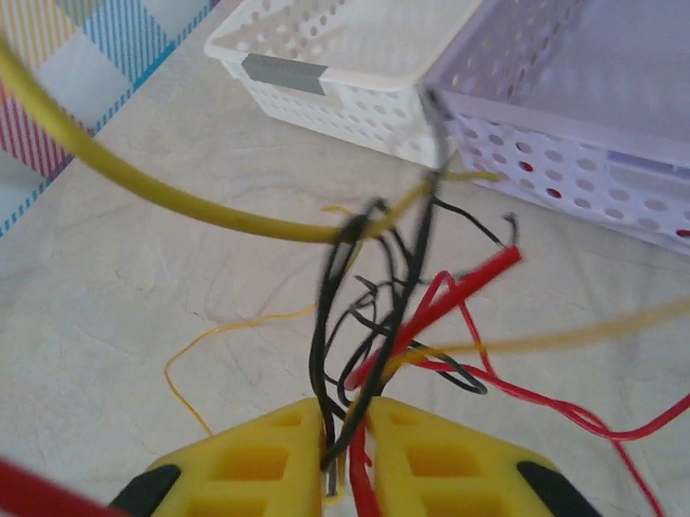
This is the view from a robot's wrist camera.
Query: What's the camera's distance to the white basket at pixel (x=356, y=97)? Tell me briefly.
Result: Somewhere near 24.7 cm.
Query: I'd like to know how much farther the grey strip at pixel (x=284, y=71) is than pixel (x=397, y=413) from where the camera is. Tell me briefly.
Result: It's 18.6 cm farther away.
Query: Please determine how far apart the white basket at pixel (x=356, y=97) and the grey strip at pixel (x=284, y=71) are. Tell me briefly.
Result: Approximately 5.5 cm.
